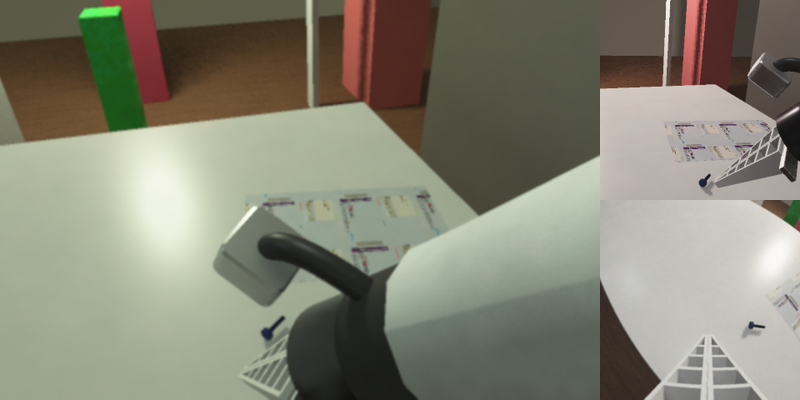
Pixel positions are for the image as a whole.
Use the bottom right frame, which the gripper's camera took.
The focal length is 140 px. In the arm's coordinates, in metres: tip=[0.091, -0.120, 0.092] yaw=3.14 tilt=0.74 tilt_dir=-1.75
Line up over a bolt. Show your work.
Bolt: pixel (752, 325)
Where the gripper would land if it went straight down: (700, 350)
Error right in the image: about 0.091 m
Error up in the image: about 0.043 m
Image right, in the arm's axes = (cos(yaw), sin(yaw)) = (cos(3.14), sin(3.14)) = (-1.000, 0.002)
Image up, in the arm's axes = (-sin(yaw), cos(yaw)) = (-0.002, -1.000)
Move = error right * image right + error up * image up = 0.091 * (-1.000, 0.002) + 0.043 * (-0.002, -1.000) = (-0.091, -0.043) m
Target = tip + move = (0.091, -0.120) + (-0.091, -0.043) = (0.000, -0.163) m
Length of the move = sqrt((-0.091)^2 + (-0.043)^2) = 0.101 m
Lined up already (within 0.02 m)? 0.101 >= 0.02, so no
